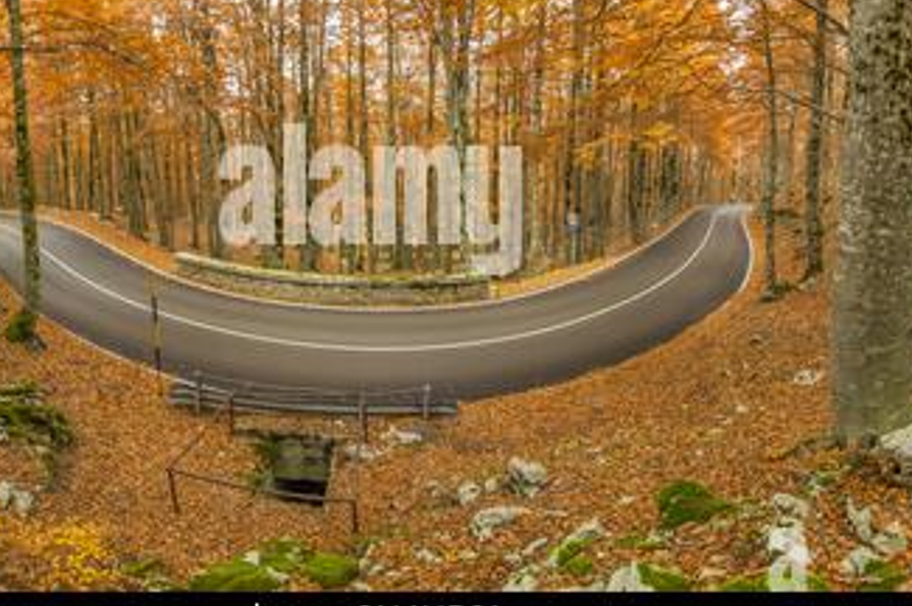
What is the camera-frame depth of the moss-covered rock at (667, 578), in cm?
488.1
